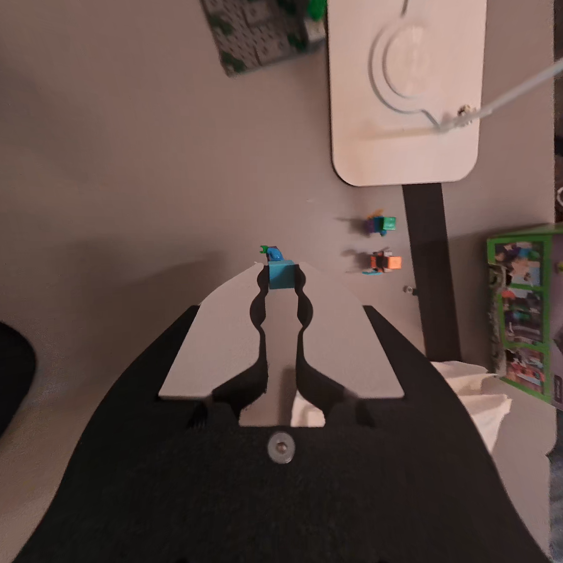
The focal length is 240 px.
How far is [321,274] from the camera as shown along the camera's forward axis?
0.115 metres

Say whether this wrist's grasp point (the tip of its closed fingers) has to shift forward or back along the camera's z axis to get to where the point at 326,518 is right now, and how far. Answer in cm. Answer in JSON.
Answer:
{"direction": "back", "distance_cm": 10.4}

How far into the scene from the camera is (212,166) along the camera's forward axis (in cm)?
24.0

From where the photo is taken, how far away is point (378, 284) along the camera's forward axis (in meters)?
0.280

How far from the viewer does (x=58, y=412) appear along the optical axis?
0.842ft

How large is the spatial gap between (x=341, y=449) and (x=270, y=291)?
0.720 ft

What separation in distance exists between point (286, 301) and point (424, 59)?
0.282 m

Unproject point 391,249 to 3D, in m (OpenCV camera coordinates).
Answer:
(0.129, -0.037, 0.276)

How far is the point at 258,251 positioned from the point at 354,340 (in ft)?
0.629

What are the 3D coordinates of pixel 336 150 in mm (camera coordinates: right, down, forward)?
(58, -137, 248)

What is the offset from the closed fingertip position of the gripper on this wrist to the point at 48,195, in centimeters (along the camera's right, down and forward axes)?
(-22.3, -7.3, 8.1)

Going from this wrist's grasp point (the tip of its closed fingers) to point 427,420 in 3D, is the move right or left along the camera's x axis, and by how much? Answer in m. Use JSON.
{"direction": "right", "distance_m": 0.036}

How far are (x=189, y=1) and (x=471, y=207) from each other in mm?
357

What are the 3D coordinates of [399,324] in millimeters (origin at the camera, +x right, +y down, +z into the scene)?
(145, 53, 292)

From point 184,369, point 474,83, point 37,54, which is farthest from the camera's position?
point 474,83

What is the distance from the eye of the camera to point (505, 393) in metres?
0.329

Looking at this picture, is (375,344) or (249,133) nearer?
(375,344)

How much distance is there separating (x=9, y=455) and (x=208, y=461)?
38.2 cm

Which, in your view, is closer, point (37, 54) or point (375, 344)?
point (375, 344)

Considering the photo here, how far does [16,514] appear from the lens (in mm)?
268

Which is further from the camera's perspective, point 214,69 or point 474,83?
point 474,83

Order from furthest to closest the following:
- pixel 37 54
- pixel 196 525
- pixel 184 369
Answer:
1. pixel 37 54
2. pixel 184 369
3. pixel 196 525

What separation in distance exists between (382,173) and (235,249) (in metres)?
0.179

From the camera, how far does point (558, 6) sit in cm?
95.0

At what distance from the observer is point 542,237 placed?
0.769ft

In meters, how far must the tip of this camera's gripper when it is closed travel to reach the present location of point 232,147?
0.166

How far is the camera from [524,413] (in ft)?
1.106
